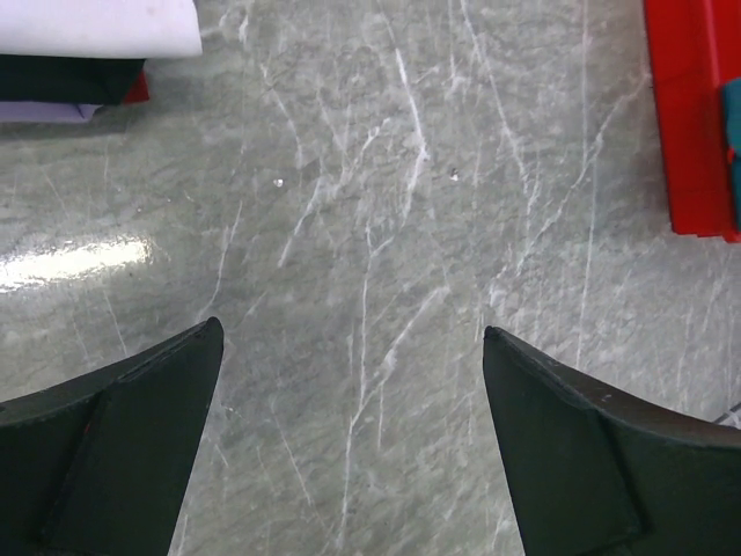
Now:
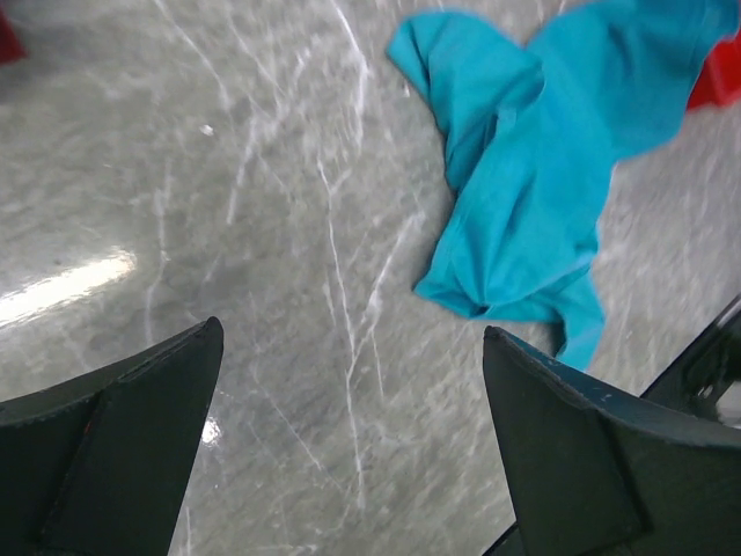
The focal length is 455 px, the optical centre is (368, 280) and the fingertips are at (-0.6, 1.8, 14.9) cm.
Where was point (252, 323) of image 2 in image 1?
[280, 359]
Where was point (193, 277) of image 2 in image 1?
[239, 308]
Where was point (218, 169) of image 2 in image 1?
[280, 218]
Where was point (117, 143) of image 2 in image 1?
[202, 181]
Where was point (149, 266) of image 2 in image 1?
[205, 292]
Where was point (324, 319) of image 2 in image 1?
[343, 366]
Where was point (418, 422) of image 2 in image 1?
[406, 477]
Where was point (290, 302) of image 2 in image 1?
[316, 346]
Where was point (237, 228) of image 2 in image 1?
[286, 272]
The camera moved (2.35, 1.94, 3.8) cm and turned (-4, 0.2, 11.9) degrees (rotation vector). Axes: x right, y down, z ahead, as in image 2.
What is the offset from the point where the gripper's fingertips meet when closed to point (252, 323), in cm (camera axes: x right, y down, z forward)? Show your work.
Match in image 1: (280, 359)
Lens distortion: small
With the camera's turn undone = (280, 359) rotated by (4, -0.2, -11.9) degrees = (294, 343)
Disparity in x = 294 - 252 = 42 px
Pixels from centre = 294 - 368 = -74 px
Depth = (focal length * move right - pixels from centre * move ahead) / disparity = (455 * 2.35 - (-74) * 3.8) / 42 = (1069.25 - (-281.2)) / 42 = 1350.45 / 42 = 32.2 cm
Right of the camera = (x - centre x) * depth / focal length = (252 - 368) * 32.2 / 455 = -8.2 cm
Down from the camera = (y - centre y) * depth / focal length = (323 - 280) * 32.2 / 455 = 3.0 cm
From the fingertips = (right, down, depth) - fingertips = (-8.2, 3.0, 32.2) - (-0.6, 1.8, 14.9) = (-7.6, 1.2, 17.3) cm
If I closed now, would that point be between the fingertips? no
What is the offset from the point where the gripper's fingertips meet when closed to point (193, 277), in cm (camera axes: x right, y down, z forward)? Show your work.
Match in image 1: (239, 308)
Lens distortion: small
With the camera's turn undone = (239, 308) rotated by (4, -0.2, -11.9) degrees = (243, 303)
Disparity in x = 243 - 193 = 50 px
Pixels from centre = 243 - 368 = -125 px
Depth = (focal length * move right - pixels from centre * move ahead) / disparity = (455 * 2.35 - (-125) * 3.8) / 50 = (1069.25 - (-475)) / 50 = 1544.25 / 50 = 30.9 cm
Right of the camera = (x - centre x) * depth / focal length = (193 - 368) * 30.9 / 455 = -11.9 cm
Down from the camera = (y - centre y) * depth / focal length = (277 - 280) * 30.9 / 455 = -0.2 cm
From the fingertips = (right, down, depth) - fingertips = (-11.9, -0.2, 30.9) - (-0.6, 1.8, 14.9) = (-11.3, -2.0, 16.0) cm
If I closed now, would that point be between the fingertips? no
